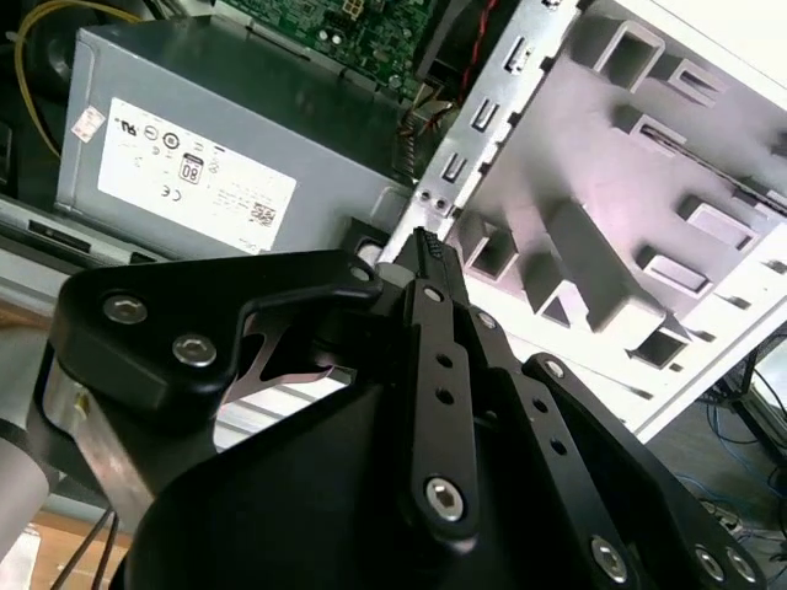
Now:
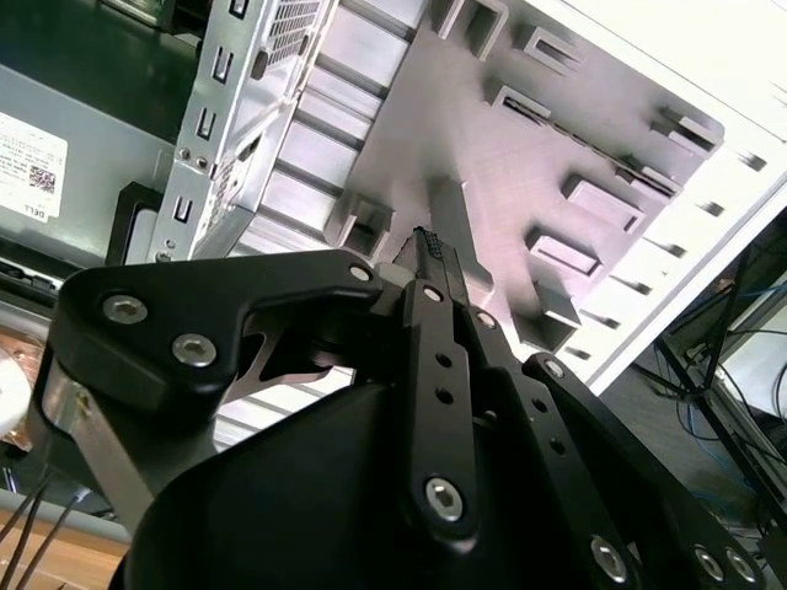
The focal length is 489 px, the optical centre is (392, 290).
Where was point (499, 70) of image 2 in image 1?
[635, 99]
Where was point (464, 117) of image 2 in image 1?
[592, 142]
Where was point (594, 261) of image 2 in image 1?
[703, 278]
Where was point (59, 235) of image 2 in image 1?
hidden
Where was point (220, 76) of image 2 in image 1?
[481, 125]
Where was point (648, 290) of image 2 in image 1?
[747, 305]
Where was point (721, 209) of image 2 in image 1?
out of view
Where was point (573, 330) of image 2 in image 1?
[683, 345]
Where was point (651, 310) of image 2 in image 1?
[749, 324]
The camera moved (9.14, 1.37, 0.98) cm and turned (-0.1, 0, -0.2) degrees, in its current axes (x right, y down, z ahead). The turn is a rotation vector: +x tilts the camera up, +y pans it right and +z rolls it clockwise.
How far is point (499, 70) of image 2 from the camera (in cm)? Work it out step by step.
In image 1: (635, 99)
Lens distortion: small
Corrected for the turn = (635, 99) rotated by (0.1, 0, 0.2) degrees = (636, 99)
Disparity in x = 636 - 499 = 137 px
Pixels from centre = 636 - 392 = 244 px
Depth = (focal length * move right - pixels from centre * move ahead) / disparity = (489 * 9.14 - 244 * 0.98) / 137 = (4469.46 - 239.12) / 137 = 4230.34 / 137 = 30.9 cm
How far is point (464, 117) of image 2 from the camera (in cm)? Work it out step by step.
In image 1: (592, 142)
Lens distortion: small
Corrected for the turn = (592, 142) rotated by (0.1, 0, 0.2) degrees = (593, 142)
Disparity in x = 593 - 464 = 129 px
Pixels from centre = 593 - 392 = 201 px
Depth = (focal length * move right - pixels from centre * move ahead) / disparity = (489 * 9.14 - 201 * 0.98) / 129 = (4469.46 - 196.98) / 129 = 4272.48 / 129 = 33.1 cm
